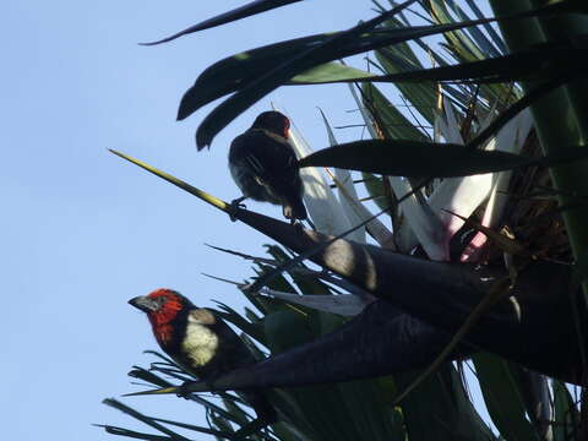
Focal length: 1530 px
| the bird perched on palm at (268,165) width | 6 cm |
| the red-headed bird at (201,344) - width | 6 cm |
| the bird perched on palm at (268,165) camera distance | 141 cm |
